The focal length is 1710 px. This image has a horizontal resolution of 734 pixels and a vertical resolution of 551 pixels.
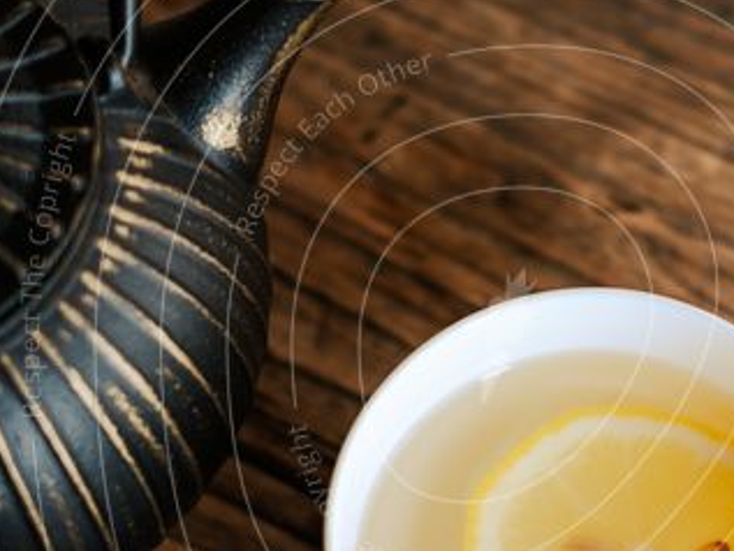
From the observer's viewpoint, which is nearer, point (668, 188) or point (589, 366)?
point (589, 366)

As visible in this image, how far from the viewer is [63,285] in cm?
41

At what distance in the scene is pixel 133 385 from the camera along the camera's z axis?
0.43m

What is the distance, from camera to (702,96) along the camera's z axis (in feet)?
1.84

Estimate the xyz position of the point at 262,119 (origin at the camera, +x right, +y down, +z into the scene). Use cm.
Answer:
(-3, -4, 48)

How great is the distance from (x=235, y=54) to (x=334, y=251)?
0.34ft

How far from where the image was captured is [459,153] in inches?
21.9

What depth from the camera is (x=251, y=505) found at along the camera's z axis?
0.51 m

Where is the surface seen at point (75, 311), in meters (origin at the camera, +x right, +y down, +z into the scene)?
(-0.07, 0.01, 0.41)

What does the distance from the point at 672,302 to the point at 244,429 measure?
147 millimetres

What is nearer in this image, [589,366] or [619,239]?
[589,366]

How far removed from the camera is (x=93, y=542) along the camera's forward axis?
1.44ft

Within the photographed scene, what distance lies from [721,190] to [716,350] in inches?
4.7

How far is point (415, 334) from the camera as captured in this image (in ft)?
1.74

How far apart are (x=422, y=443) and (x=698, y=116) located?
0.56 feet

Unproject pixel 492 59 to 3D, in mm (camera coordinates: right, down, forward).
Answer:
(42, -72, 573)

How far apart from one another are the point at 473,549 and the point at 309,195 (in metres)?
0.15

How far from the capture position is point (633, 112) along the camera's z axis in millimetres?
560

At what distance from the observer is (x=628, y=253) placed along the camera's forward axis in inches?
21.0

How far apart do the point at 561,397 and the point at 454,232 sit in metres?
0.10

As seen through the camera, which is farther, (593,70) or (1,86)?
(593,70)
